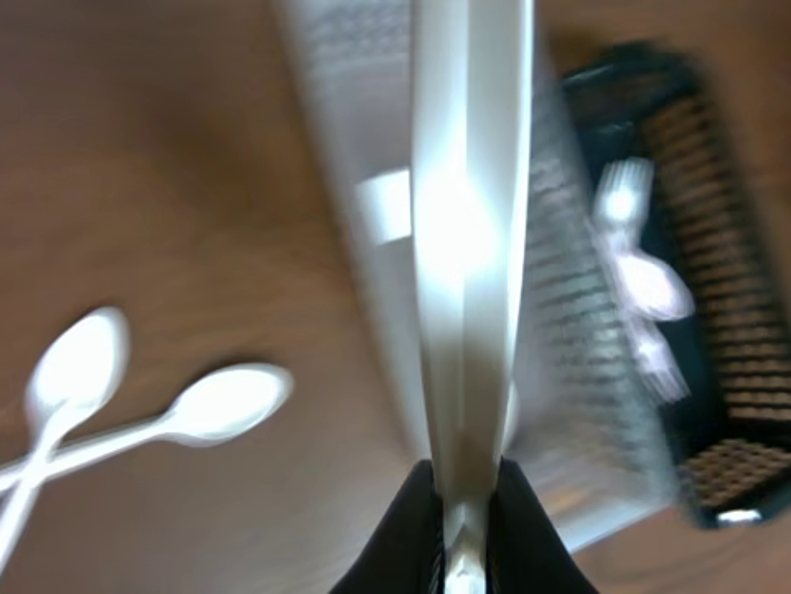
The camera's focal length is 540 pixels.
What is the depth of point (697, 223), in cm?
39.4
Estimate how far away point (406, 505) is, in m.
0.073
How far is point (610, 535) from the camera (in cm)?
39.3
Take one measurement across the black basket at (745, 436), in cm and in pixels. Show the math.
Real size ≈ 31.3 cm
Opposite edges: (630, 45), (769, 516)
Apparent size = sqrt((769 - 630)^2 + (516 - 45)^2) = 491 px
